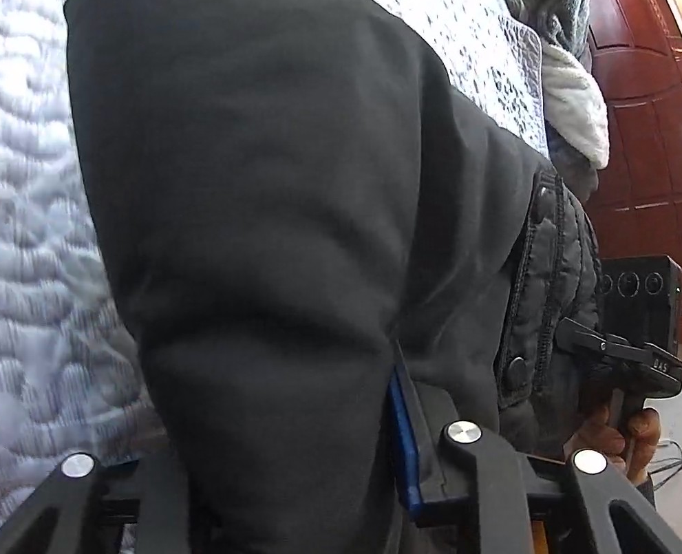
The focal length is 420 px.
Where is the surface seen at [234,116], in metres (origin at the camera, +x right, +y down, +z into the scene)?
(-0.020, -0.030, 0.073)

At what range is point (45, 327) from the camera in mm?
128

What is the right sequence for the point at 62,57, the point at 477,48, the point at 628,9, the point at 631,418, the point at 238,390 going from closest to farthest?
the point at 238,390, the point at 62,57, the point at 631,418, the point at 477,48, the point at 628,9

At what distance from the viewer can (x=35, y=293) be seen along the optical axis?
0.13 meters

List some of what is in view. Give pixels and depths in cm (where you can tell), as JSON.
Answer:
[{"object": "red-brown headboard", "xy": [656, 135], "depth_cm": 102.5}, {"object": "dark jacket", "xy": [546, 273]}, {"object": "black pants", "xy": [264, 190], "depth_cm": 7.5}]

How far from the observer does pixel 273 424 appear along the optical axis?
0.07 metres

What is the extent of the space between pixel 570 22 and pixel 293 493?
1.24 metres

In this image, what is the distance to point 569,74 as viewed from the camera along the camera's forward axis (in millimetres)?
838

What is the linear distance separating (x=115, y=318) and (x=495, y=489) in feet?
0.49

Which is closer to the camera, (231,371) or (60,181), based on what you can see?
(231,371)

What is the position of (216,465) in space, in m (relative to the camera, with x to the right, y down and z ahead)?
(-0.023, 0.035, 0.071)

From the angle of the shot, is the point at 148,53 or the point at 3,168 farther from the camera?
the point at 3,168

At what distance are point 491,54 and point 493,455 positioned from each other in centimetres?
74.6

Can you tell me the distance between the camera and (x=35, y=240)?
0.13 metres

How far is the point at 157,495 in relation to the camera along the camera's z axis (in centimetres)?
6.7

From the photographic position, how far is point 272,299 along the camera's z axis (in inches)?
2.89

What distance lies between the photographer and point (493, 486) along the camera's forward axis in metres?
0.07

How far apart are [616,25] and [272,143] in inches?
63.66
